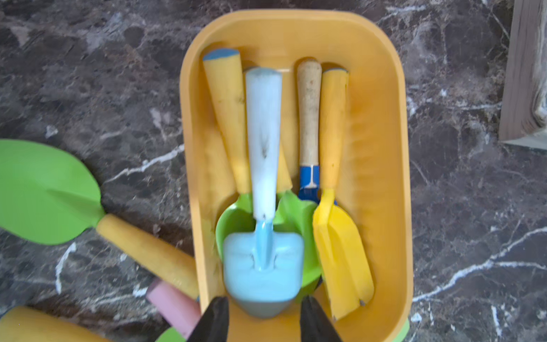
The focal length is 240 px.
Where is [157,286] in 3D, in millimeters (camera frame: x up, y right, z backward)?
(-90, -97, -191)

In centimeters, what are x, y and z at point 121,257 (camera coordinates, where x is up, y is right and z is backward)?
(-7.3, -13.7, -20.6)

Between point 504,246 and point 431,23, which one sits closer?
point 431,23

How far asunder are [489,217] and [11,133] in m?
0.49

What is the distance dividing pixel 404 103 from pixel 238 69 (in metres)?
0.13

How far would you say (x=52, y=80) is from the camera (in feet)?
0.62

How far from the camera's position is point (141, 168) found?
0.21 metres

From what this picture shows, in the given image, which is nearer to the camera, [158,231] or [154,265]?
[154,265]

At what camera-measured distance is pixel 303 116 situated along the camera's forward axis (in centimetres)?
21.7

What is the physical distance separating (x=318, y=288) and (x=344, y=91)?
18.0cm

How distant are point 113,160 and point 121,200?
34 millimetres

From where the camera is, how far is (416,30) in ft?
0.86

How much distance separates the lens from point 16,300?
189mm

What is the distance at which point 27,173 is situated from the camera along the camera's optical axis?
0.586 ft

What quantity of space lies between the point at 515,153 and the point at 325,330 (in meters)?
0.36

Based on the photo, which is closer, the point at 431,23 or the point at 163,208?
the point at 163,208

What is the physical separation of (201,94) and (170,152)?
0.07 m

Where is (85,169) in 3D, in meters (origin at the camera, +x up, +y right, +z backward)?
(0.001, -0.155, -0.189)

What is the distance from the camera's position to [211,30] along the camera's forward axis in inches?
6.06

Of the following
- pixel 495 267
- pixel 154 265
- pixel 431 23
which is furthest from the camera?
pixel 495 267

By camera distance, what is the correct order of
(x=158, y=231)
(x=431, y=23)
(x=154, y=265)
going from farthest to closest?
1. (x=431, y=23)
2. (x=158, y=231)
3. (x=154, y=265)

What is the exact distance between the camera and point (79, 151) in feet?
0.64

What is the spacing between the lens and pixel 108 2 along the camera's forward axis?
19.7cm
